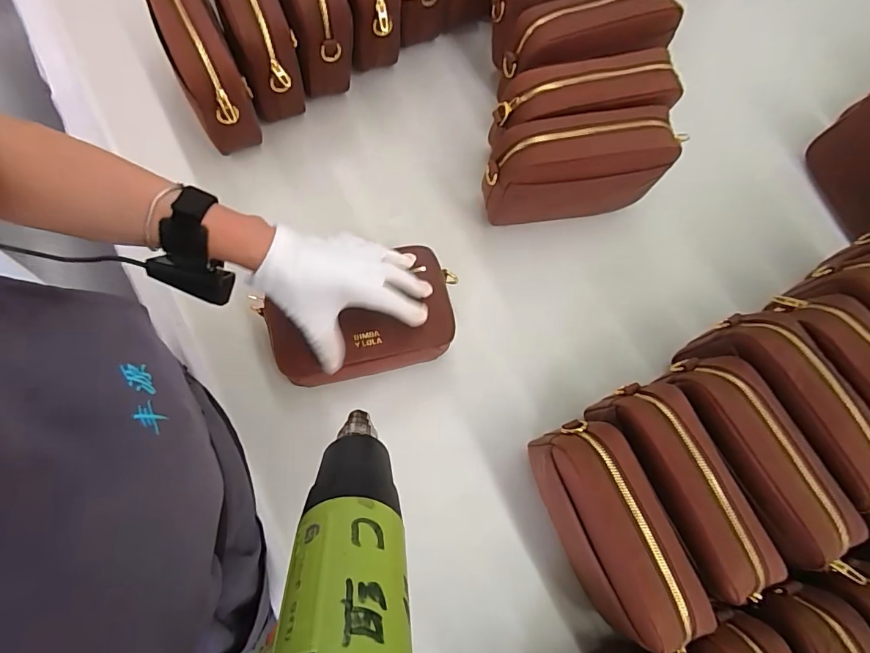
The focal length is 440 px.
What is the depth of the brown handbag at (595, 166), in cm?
50.7
